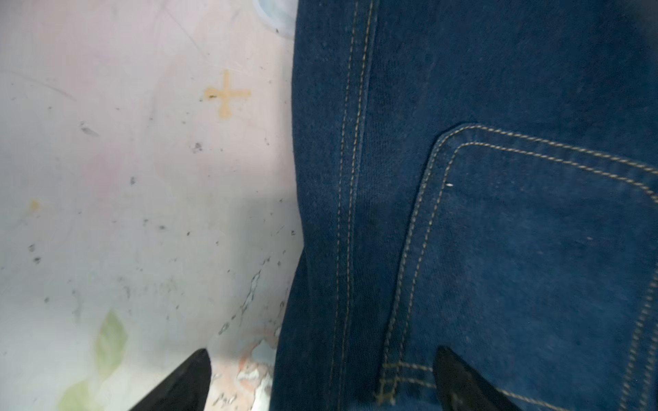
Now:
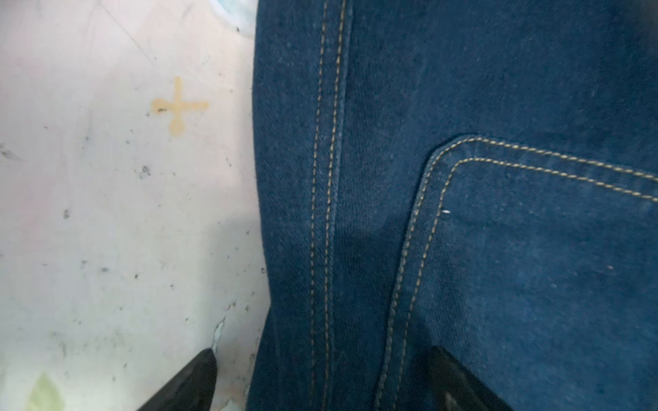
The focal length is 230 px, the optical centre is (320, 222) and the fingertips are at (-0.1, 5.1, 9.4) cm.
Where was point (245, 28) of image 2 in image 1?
[284, 30]
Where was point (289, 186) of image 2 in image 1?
[322, 156]
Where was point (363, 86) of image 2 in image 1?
[383, 78]
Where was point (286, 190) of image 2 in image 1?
[320, 159]
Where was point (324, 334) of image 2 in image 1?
[344, 282]
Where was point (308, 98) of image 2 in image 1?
[339, 87]
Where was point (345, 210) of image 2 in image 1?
[366, 179]
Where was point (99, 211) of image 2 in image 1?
[159, 179]
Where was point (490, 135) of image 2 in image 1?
[489, 123]
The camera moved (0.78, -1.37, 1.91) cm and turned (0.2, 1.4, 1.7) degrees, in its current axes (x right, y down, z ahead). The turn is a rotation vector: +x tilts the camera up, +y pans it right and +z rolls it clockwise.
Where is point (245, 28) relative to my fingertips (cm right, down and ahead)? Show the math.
In image 1: (284, 30)
Lens distortion: small
Corrected for the turn = (284, 30) rotated by (-0.2, -1.4, -1.7) degrees = (273, 32)
Shift in x = 273 − 245 = 28 px
Pixels from centre = 273 − 320 = -47 px
Depth = (focal length × move right − pixels from centre × move ahead) ÷ shift = (230 × 0.78 − (-47) × 1.91) ÷ 28 = (179.4 − (-89.77)) ÷ 28 = 269.17 ÷ 28 = 9.6 cm
Right of the camera ≈ -3.1 cm
Down from the camera ≈ -7.6 cm
From the fingertips = (right, down, depth) − fingertips = (-3.1, -7.6, 9.6) − (-0.1, 5.1, 9.4) = (-3.0, -12.7, 0.2) cm
Between the fingers? no
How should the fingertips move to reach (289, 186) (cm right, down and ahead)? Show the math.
In image 1: (322, 156)
Lens distortion: small, but non-square pixels can throw off triangulation
Estimated depth ≈ 8.6 cm
Right of the camera = (x − centre x) × depth ÷ focal length = (289 − 320) × 8.6 ÷ 230 = -1.2 cm
Down from the camera = (y − centre y) × depth ÷ focal length = (186 − 222) × 8.6 ÷ 230 = -1.3 cm
From the fingertips = (right, down, depth) − fingertips = (-1.2, -1.3, 8.6) − (-0.1, 5.1, 9.4) = (-1.1, -6.4, -0.8) cm
Between the fingers? no
